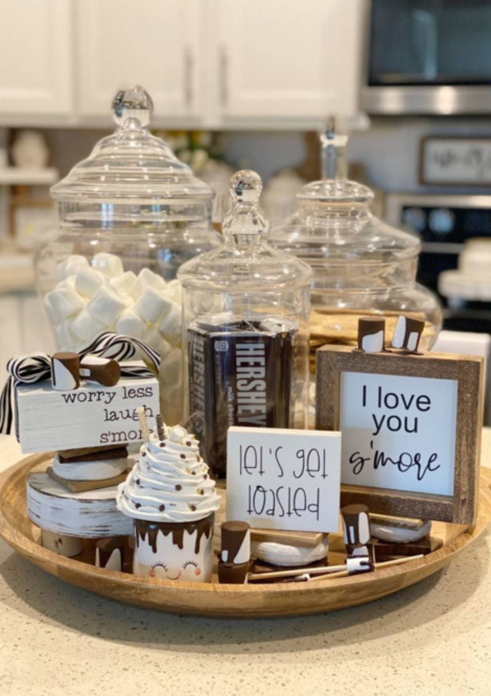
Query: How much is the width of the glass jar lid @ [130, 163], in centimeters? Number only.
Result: 13.6
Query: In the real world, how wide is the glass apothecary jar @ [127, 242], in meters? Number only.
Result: 0.171
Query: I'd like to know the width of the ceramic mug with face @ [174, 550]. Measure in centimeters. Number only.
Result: 6.2
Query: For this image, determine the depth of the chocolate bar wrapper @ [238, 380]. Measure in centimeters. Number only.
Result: 113.9
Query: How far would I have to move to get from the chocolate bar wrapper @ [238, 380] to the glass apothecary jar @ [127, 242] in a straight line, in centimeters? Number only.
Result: 26.8
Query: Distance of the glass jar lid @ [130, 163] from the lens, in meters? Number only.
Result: 1.306
